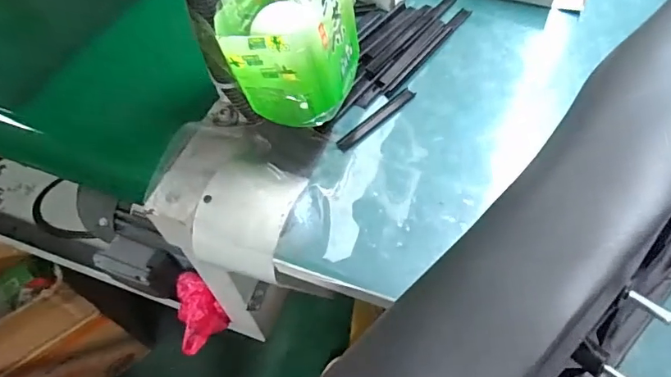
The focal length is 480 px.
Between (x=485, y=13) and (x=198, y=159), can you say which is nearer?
(x=198, y=159)

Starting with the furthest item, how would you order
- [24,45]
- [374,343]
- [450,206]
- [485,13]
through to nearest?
1. [24,45]
2. [485,13]
3. [450,206]
4. [374,343]

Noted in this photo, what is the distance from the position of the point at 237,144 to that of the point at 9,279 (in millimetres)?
751

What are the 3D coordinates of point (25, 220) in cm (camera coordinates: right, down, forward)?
(-47.2, 4.9, 79.2)

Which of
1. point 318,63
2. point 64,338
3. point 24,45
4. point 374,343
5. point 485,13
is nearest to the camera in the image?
point 374,343

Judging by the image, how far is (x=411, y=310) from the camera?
0.230 m

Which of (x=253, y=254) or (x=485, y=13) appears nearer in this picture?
(x=253, y=254)

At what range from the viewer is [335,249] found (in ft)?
1.200

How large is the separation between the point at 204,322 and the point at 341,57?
38.8 centimetres

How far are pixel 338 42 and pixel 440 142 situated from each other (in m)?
0.127

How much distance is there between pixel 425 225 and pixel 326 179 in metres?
0.089

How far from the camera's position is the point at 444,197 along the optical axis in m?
0.383

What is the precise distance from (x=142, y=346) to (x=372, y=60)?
807 mm

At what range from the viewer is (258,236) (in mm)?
378

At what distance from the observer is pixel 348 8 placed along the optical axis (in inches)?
14.24

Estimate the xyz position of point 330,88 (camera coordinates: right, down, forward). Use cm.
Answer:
(-0.2, -7.4, 35.4)

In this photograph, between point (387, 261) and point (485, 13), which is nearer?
point (387, 261)

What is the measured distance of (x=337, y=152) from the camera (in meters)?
0.411

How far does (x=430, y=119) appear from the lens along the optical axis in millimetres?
427

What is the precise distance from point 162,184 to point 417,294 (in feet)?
0.816

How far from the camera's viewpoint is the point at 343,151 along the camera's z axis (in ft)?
1.352

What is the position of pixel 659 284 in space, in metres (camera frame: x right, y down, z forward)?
(0.222, 0.066, 0.310)

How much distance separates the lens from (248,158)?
16.16 inches
